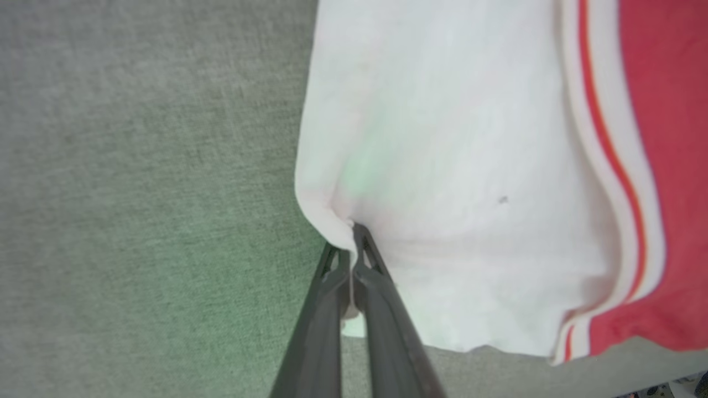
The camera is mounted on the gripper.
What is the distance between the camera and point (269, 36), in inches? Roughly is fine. 3 inches
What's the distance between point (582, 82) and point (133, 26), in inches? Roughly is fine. 5 inches
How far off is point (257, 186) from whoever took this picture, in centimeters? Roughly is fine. 8 centimeters
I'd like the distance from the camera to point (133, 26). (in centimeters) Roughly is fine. 7 centimeters
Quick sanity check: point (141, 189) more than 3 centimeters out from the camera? Yes
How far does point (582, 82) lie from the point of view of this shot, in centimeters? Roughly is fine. 8 centimeters
